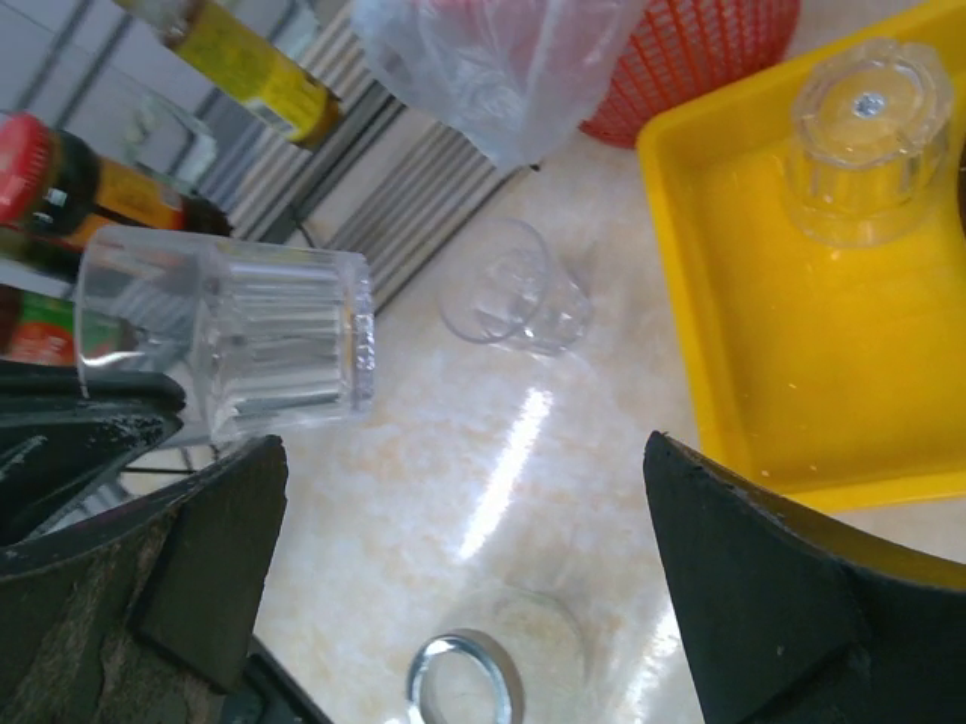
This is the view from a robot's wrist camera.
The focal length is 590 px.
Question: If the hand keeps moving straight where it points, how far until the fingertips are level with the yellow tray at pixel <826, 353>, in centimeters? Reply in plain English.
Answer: The approach depth from the fingertips to the yellow tray at pixel <826, 353> is about 15 centimeters.

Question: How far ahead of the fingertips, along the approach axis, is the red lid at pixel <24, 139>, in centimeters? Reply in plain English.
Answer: The fingertips would come level with the red lid at pixel <24, 139> after a forward move of 23 centimeters.

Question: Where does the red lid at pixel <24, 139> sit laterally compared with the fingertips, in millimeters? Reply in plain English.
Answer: The horizontal offset in the image from the tool tip to the red lid at pixel <24, 139> is 252 millimeters to the left.

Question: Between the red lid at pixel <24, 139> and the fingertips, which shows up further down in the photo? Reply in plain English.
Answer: In the photo, the fingertips appear further down.

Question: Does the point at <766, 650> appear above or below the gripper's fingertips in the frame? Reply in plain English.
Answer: The point at <766, 650> appears below the gripper's fingertips in the frame.

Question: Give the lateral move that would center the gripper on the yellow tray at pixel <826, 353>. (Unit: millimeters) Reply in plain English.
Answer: Compared with the fingertips, the yellow tray at pixel <826, 353> sits off to the side by 209 millimeters to the right.

